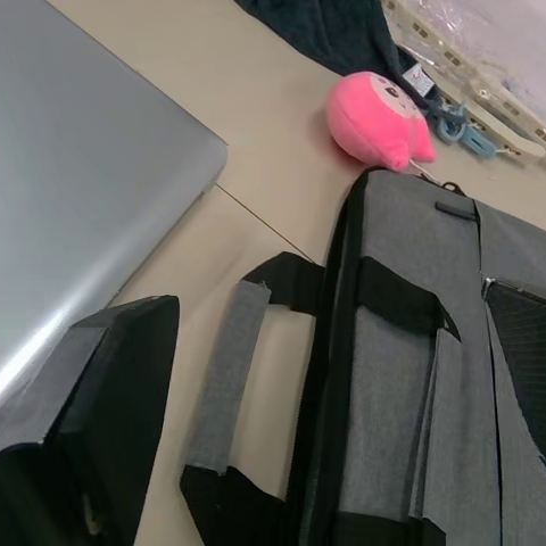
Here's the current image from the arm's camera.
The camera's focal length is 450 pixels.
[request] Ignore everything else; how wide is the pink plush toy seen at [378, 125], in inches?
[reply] 2.6 inches.
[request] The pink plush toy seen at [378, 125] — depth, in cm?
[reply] 32.3 centimeters.
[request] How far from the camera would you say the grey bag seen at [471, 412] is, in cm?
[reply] 21.9 centimeters.
